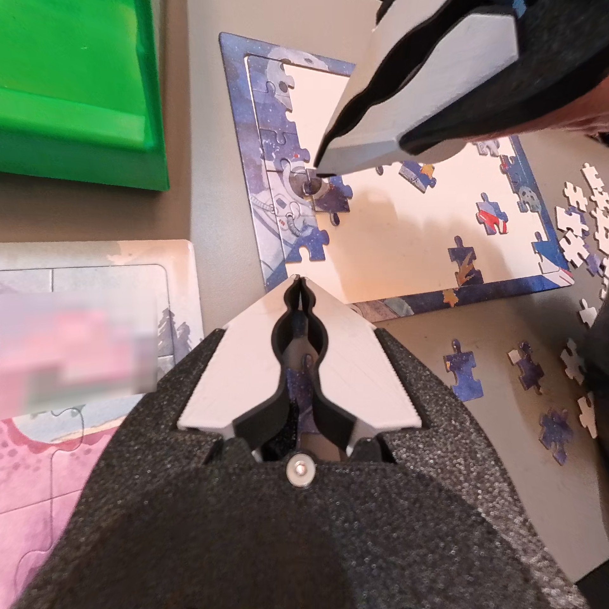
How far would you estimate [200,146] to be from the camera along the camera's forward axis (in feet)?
0.508

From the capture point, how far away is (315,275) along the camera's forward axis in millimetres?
161

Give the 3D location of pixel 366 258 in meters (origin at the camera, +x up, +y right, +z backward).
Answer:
(0.032, 0.043, -0.177)

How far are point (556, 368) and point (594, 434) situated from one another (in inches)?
2.36

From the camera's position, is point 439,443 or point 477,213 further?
point 477,213

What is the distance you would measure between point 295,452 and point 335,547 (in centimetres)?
9.8

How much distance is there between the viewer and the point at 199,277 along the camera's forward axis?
138 mm

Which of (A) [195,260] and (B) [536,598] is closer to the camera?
(B) [536,598]

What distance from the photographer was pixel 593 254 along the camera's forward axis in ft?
0.893

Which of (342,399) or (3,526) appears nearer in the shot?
(342,399)

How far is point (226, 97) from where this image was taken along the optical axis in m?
0.169

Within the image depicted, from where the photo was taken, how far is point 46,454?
0.101 metres

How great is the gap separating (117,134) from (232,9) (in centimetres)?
18.3

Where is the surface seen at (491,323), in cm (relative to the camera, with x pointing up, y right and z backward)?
(-1.5, 14.7, -20.1)

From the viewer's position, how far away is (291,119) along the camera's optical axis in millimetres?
183

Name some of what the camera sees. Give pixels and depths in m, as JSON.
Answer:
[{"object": "blue space puzzle tray", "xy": [241, 132], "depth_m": 0.166}, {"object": "pink puzzle board", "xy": [184, 263], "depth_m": 0.136}, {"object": "green bin", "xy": [72, 82], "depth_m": 0.135}]

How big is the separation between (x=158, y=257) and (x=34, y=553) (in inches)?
4.89

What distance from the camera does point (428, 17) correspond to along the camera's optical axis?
3.77 inches
